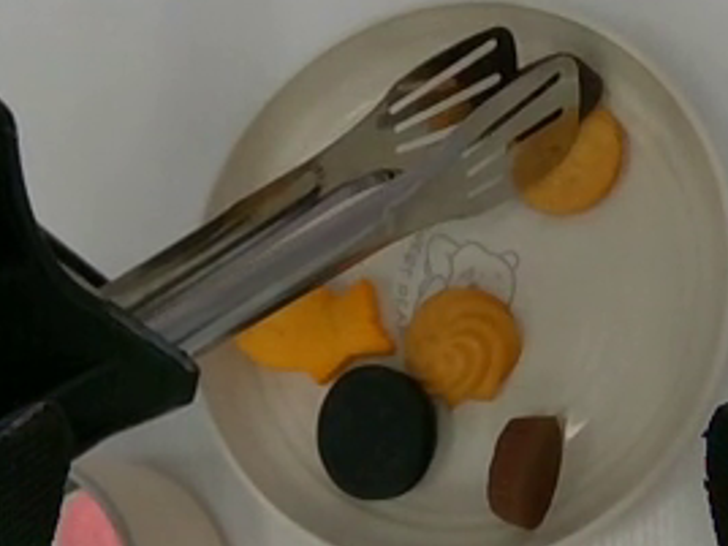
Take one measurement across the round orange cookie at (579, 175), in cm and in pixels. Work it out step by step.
Physical size ≈ 3.7 cm
Endpoints: (549, 212), (622, 127)
Size in pixels = √((622 − 549)² + (212 − 127)²) = 112 px
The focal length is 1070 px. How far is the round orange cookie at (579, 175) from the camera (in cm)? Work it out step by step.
Distance from the camera = focal length × physical size ÷ size in pixels = 1070 × 3.7 ÷ 112 = 35.3 cm
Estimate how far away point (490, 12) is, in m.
0.38
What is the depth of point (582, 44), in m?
0.36
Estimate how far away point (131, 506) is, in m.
0.36
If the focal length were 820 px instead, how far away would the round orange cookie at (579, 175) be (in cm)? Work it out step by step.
Distance from the camera = focal length × physical size ÷ size in pixels = 820 × 3.7 ÷ 112 = 27.1 cm
